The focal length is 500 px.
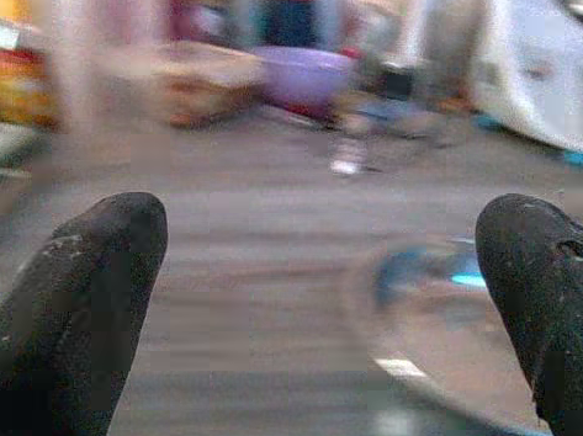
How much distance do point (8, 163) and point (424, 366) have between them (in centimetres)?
31.3

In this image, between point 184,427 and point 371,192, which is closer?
point 184,427

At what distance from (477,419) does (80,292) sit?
0.560ft

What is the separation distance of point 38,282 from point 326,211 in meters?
0.30

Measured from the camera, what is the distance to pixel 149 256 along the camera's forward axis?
0.303ft

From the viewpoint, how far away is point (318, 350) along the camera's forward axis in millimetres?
221

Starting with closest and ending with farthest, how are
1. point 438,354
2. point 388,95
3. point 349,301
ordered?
point 438,354, point 349,301, point 388,95

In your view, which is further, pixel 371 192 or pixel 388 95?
pixel 388 95

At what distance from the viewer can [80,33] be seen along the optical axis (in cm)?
34.8

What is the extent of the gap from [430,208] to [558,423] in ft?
1.03

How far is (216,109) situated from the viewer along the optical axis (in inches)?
19.51

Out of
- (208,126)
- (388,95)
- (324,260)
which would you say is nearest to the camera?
(324,260)

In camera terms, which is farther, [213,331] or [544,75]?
[544,75]

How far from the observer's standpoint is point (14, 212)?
1.035ft

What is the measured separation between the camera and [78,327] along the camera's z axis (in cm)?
6.3

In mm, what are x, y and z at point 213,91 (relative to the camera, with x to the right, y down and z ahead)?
(-74, -121, 477)

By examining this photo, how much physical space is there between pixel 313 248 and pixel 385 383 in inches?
4.55

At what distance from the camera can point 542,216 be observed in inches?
3.35

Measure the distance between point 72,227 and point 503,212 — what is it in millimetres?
75

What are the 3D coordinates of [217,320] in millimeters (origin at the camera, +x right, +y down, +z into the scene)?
(-34, 48, 237)

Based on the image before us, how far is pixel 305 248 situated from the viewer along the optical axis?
30.5cm

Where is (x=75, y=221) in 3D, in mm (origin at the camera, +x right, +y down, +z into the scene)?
(-34, 0, 79)

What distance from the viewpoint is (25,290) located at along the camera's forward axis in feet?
0.21
